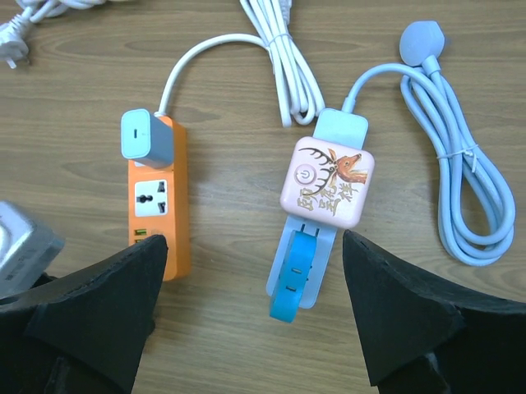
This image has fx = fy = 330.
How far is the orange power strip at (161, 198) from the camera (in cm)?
31.3
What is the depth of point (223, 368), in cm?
30.6
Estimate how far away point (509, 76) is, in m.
0.288
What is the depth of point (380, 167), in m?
0.300
